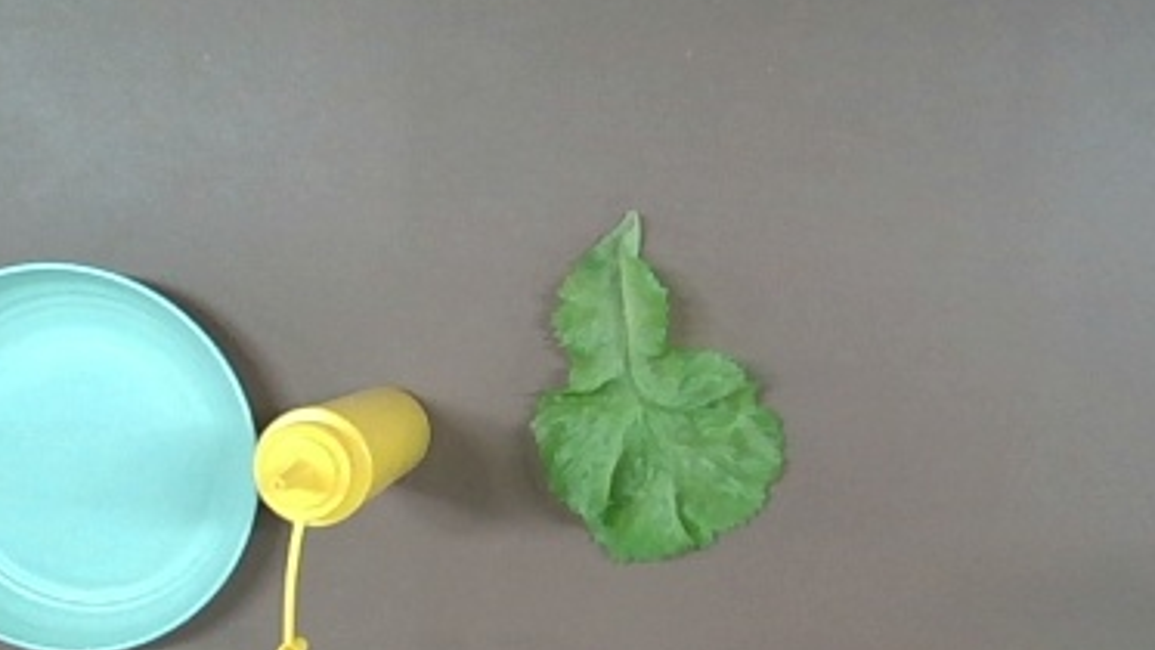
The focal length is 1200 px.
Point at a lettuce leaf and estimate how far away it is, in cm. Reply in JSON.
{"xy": [658, 437], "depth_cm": 60.0}
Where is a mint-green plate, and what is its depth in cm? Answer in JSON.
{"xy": [60, 444], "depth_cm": 61.2}
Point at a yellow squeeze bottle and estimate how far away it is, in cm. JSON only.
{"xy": [329, 459], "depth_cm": 46.3}
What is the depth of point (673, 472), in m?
0.60
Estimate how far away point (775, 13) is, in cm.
57.8
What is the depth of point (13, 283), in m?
0.59
